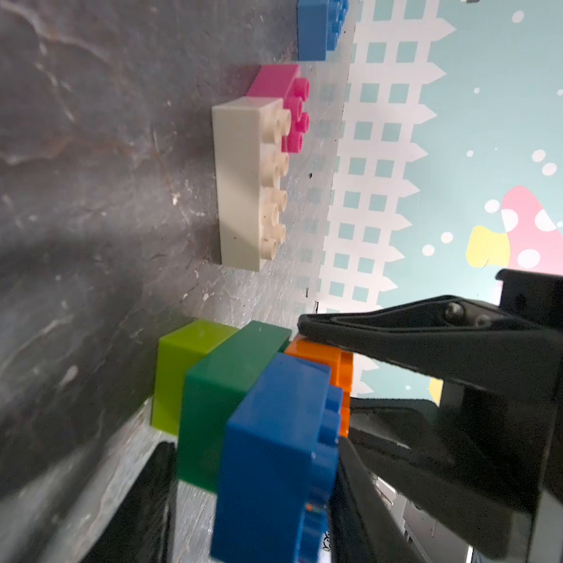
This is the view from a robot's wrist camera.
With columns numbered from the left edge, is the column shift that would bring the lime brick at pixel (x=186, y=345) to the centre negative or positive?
positive
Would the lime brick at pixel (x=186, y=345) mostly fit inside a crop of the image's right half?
no
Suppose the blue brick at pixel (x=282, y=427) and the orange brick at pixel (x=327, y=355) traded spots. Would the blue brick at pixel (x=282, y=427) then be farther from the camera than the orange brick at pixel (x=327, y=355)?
yes
